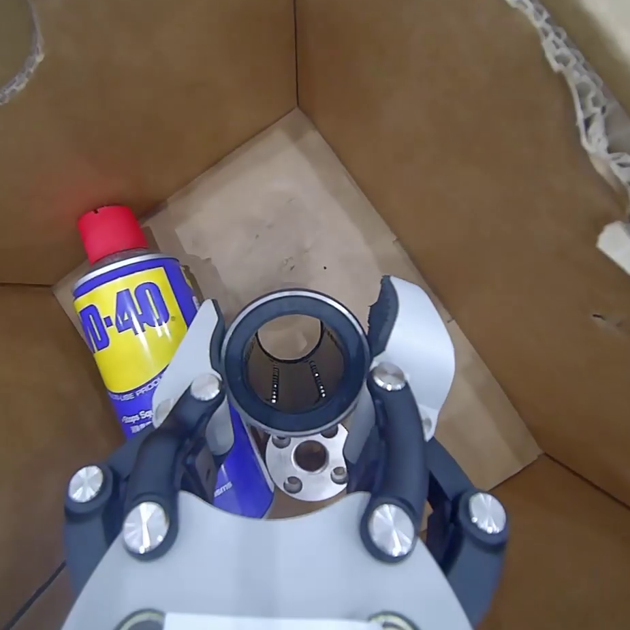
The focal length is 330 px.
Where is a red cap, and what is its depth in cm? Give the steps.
Position in the image: (107, 230)
Opposite edges: (81, 239), (137, 222)
Span in pixels = sqrt((137 - 81)^2 + (239 - 222)^2) = 59 px
Real span ≈ 3.3 cm
Distance from the camera = focal length * real span / span in pixels = 330 * 3.3 / 59 = 18.5 cm
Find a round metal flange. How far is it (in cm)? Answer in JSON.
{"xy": [308, 467], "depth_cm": 20.4}
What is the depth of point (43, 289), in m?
0.215
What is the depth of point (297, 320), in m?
0.221
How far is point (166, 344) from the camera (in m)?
0.166
